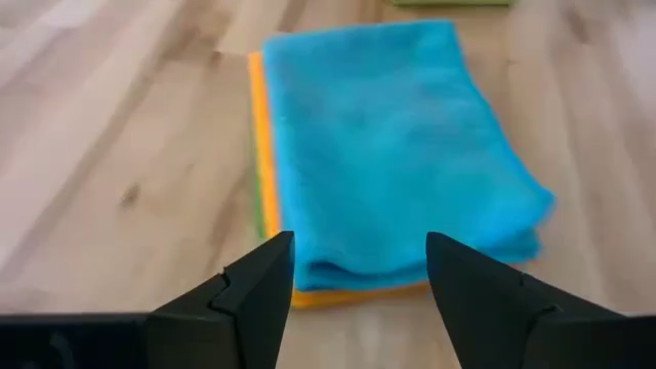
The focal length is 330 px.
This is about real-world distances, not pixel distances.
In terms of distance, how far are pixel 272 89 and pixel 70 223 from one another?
154mm

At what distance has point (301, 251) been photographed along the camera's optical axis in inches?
6.34

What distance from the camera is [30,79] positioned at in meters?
0.27

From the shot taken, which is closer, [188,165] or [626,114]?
[188,165]

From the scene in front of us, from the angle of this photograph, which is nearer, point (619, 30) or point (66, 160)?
point (66, 160)

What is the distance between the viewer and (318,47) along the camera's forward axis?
24.3 centimetres

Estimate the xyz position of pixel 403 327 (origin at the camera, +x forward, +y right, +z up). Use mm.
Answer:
(185, 40, -78)

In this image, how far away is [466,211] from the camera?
0.608ft

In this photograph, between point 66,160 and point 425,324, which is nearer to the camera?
point 425,324

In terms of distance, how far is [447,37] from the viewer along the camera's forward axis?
0.25 m

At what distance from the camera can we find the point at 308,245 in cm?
16.2

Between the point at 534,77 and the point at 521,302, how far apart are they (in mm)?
304

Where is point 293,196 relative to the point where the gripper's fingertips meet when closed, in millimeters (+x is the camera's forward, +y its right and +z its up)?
(68, -30, 15)

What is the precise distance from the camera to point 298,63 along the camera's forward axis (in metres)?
0.23

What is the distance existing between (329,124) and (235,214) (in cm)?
8.5

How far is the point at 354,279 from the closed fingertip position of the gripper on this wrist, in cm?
6.3

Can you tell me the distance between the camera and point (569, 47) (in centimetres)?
32.3

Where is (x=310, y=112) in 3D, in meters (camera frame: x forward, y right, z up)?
(0.215, -0.013, 0.049)

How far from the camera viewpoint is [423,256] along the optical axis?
170mm

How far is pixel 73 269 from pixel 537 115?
1.150 ft

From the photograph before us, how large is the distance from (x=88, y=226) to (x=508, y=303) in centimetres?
23.6

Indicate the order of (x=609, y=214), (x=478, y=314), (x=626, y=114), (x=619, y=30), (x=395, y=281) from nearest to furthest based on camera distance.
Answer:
(x=478, y=314)
(x=395, y=281)
(x=609, y=214)
(x=626, y=114)
(x=619, y=30)

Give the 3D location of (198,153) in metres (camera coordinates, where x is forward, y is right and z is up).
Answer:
(0.240, -0.096, 0.025)

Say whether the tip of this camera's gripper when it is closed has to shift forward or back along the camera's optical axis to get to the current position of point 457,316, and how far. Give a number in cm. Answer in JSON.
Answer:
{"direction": "back", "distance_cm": 2.4}

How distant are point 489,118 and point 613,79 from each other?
0.18 meters

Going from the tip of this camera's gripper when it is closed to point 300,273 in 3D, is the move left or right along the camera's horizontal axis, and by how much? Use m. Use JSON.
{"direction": "left", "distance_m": 0.025}

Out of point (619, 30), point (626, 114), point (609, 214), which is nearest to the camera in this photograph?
point (609, 214)
